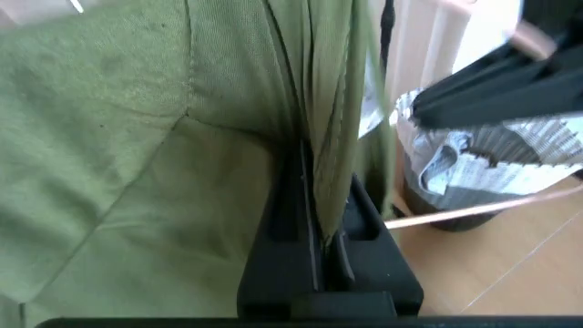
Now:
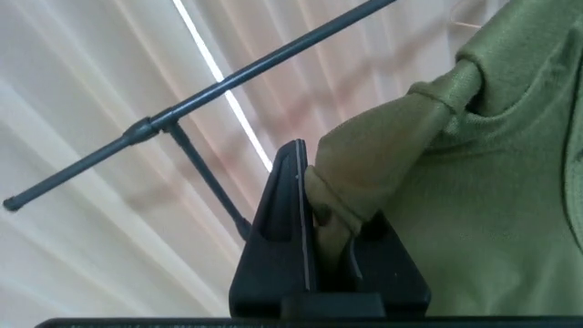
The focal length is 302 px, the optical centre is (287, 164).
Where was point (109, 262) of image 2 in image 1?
out of view
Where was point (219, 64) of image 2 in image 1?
out of view
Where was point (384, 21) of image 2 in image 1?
out of view
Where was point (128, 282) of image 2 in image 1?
out of view
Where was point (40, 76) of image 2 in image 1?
out of view
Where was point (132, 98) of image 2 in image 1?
out of view
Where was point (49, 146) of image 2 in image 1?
out of view
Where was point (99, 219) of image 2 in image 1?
out of view
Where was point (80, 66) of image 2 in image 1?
out of view
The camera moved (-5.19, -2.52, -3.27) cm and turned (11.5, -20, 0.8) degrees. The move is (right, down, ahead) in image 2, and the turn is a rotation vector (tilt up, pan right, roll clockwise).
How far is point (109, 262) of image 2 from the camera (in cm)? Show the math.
Same point in image 1: out of view, so can't triangulate
Depth by eye: about 91.2 cm
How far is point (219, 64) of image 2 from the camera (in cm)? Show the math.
Same point in image 1: out of view, so can't triangulate
Depth by eye: about 71.3 cm
